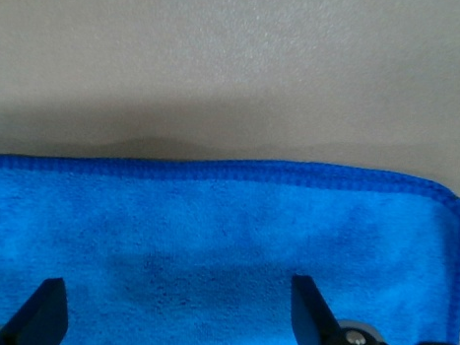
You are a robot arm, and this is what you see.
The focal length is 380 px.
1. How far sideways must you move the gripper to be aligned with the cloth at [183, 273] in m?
My estimate is 0.002 metres right.
